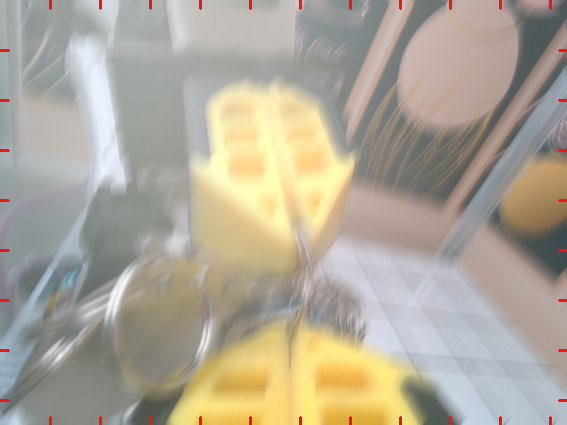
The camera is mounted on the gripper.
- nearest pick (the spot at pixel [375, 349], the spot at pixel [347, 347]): the spot at pixel [347, 347]
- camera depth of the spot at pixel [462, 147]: 787 mm
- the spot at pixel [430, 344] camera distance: 573 mm
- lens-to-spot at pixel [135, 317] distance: 77 mm
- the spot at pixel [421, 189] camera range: 830 mm
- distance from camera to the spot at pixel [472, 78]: 706 mm
